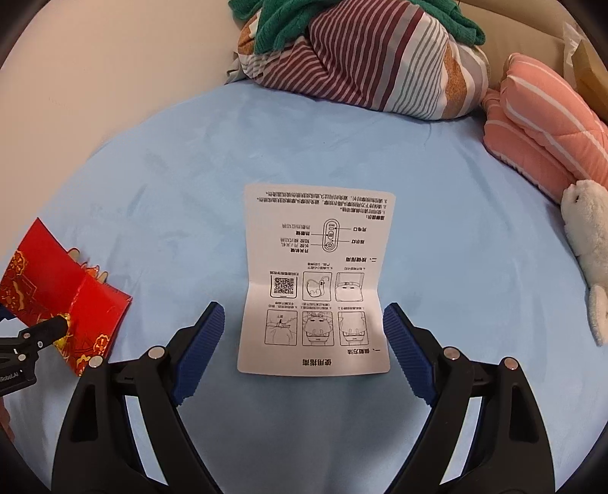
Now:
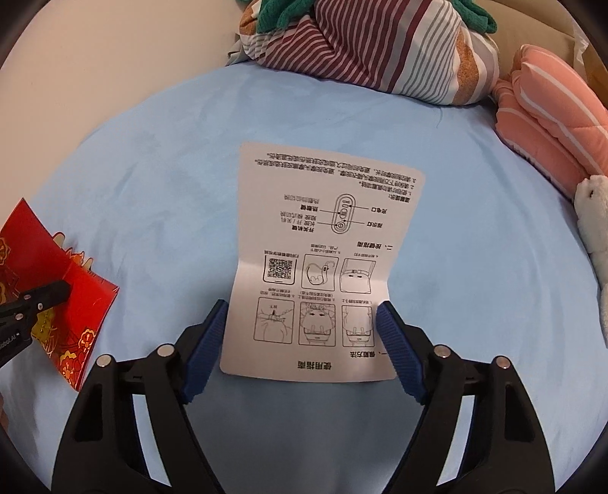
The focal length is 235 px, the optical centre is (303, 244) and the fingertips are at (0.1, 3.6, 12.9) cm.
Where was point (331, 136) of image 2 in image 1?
[327, 159]
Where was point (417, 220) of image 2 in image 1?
[397, 235]
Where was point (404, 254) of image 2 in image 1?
[388, 266]
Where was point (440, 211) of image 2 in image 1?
[423, 226]
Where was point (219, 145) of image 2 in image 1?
[224, 167]
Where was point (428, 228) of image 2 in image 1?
[412, 241]
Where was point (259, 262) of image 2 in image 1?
[266, 281]
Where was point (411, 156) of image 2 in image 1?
[397, 176]
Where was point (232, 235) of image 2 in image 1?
[242, 253]
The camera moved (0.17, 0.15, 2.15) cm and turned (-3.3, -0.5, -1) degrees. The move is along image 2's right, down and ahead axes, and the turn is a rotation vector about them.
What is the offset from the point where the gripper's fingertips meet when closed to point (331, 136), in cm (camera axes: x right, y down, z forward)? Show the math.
Same point in image 1: (327, 159)
Lens distortion: small
Without the rotation = (327, 159) rotated by (3.3, 0.5, 1) degrees = (331, 144)
Disparity in y = 144 − 136 = 8 px, too small to triangulate
Depth by eye ≈ 21.0 cm
Right of the camera ≈ 2.7 cm
Down from the camera ≈ -10.6 cm
Offset = (right, down, depth) − fingertips = (2.7, -10.6, 21.0) − (0.1, 3.6, 12.9) = (2.6, -14.2, 8.1) cm
Would the fingertips close on that exact spot? no
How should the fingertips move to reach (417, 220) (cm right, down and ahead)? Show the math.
Same point in image 1: (397, 235)
Lens distortion: too large to triangulate
Depth by eye ≈ 14.9 cm
Right of the camera ≈ 7.9 cm
Down from the camera ≈ -1.7 cm
Offset = (right, down, depth) − fingertips = (7.9, -1.7, 14.9) − (0.1, 3.6, 12.9) = (7.8, -5.3, 2.0) cm
Would the fingertips close on that exact spot? no
